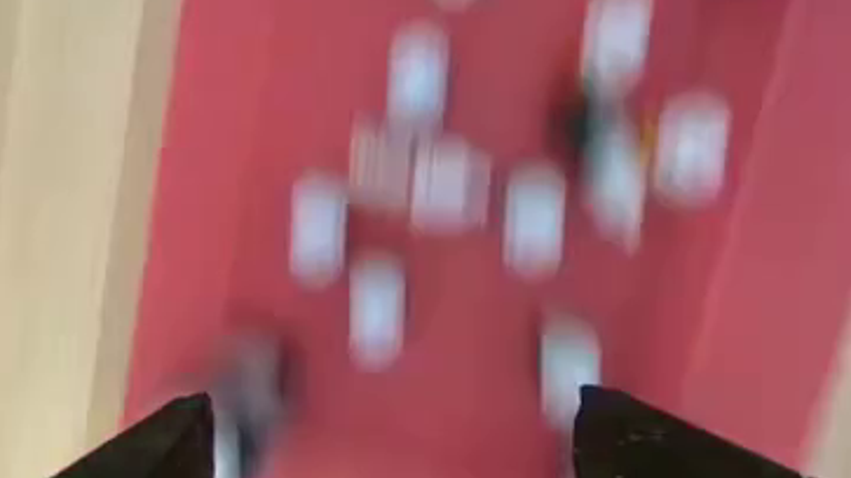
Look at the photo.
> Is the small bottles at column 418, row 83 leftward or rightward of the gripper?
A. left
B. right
B
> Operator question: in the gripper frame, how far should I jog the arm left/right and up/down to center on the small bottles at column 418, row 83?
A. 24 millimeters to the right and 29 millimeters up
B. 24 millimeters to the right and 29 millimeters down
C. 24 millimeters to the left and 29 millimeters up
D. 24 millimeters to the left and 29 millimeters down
A
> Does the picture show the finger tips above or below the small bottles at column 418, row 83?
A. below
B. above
A
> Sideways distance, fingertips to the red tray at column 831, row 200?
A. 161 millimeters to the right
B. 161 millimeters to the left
A
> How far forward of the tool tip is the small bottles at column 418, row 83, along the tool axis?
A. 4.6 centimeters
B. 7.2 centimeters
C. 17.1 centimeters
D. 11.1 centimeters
C
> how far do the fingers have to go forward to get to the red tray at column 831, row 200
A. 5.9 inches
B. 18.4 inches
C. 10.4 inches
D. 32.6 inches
A
